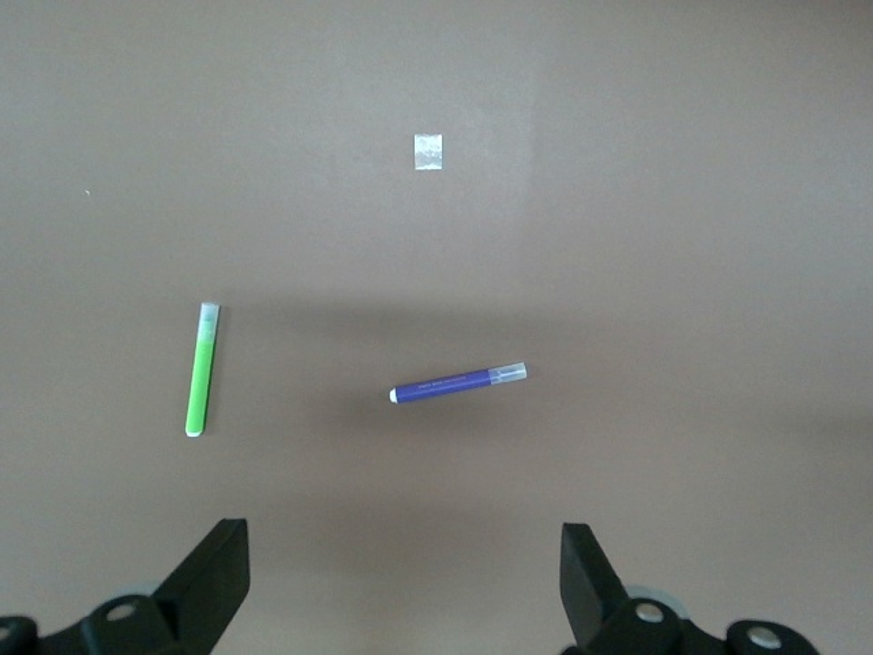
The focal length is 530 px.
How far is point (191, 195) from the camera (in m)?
0.477
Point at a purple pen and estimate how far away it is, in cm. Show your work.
Pixel: (457, 382)
Edges: (391, 396), (526, 370)
Span in the image = √((526 - 391)² + (396 - 370)²) = 137 px
True span ≈ 13.4 cm
Depth = focal length · true span / span in the image = 530 · 13.4 / 137 = 51.8 cm
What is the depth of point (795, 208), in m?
0.489
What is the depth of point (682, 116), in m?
0.470
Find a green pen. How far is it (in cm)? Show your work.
Pixel: (202, 370)
Edges: (193, 436), (210, 303)
Span in the image = √((210 - 193)² + (436 - 303)²) = 134 px
True span ≈ 13.4 cm
Depth = focal length · true span / span in the image = 530 · 13.4 / 134 = 53.0 cm
